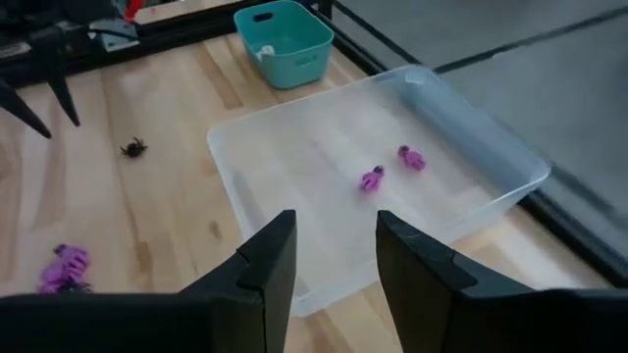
What's the approach-axis offset to the small black spider located at x=135, y=147 from the fingertips, in inches?
10.5 inches
how far sideways is the small black spider located at x=135, y=147 from the tool tip
Give it in inches.
8.5 inches to the left
